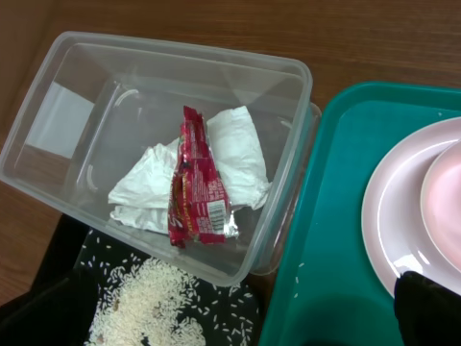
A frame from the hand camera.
How far does the arm still need to advance before the fingertips are even with the plate located at (401,250), in mm? 146
Sideways adjustment for the plate located at (401,250), in mm? Count right as positive. 137
Is the red wrapper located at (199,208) positioned to the left or right of the gripper in this frame? left
What is the remaining forward travel for the fingers to reach the red wrapper, in mm? 184
